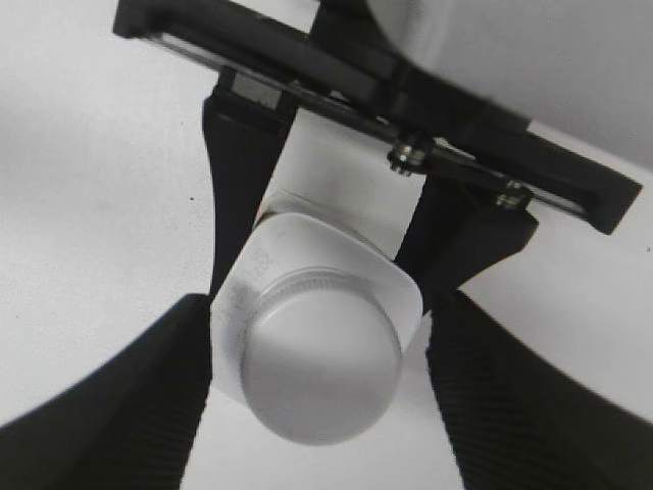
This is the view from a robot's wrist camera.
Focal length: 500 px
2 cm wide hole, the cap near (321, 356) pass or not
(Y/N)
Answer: N
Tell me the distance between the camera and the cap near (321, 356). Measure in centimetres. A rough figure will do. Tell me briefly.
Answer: Roughly 11 cm.
